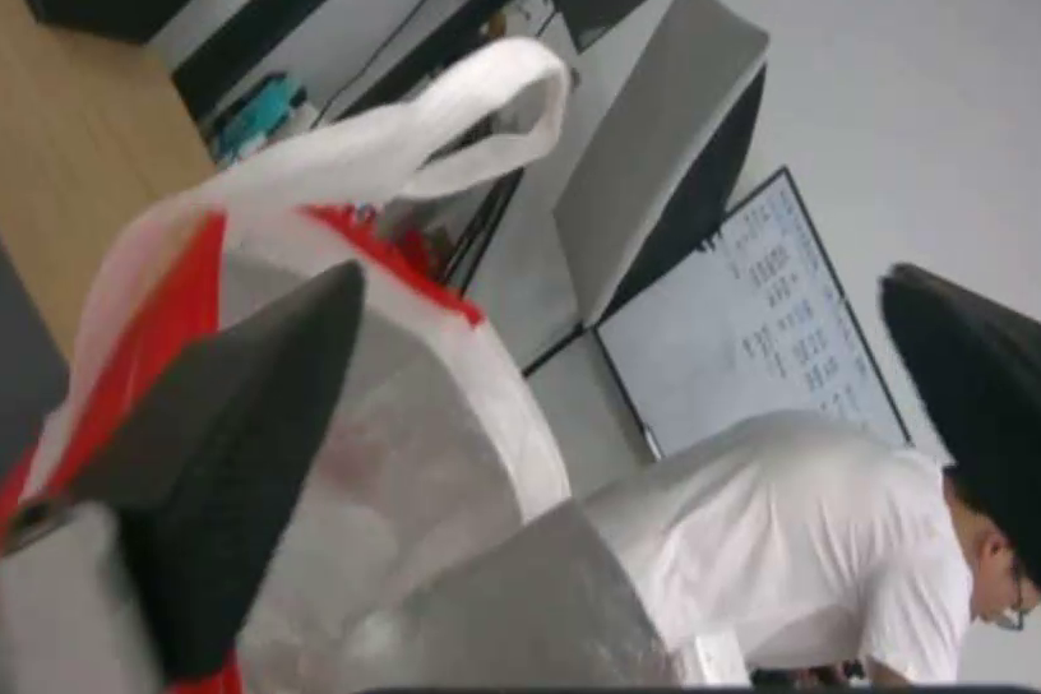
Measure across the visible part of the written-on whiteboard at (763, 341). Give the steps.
Physical size ≈ 86.5 cm
Opposite edges: (632, 401), (847, 304)
Size in the image = √((847 − 632)² + (401 − 304)²) = 236 px
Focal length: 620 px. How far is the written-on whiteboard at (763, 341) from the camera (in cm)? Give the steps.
Distance = focal length × physical size / size in the image = 620 × 86.5 / 236 = 227.2 cm
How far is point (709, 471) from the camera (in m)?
1.066
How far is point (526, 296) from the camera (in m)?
2.789
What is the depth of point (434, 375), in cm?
30.7
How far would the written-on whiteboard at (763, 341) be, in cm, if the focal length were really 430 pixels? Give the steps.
Distance = focal length × physical size / size in the image = 430 × 86.5 / 236 = 157.6 cm
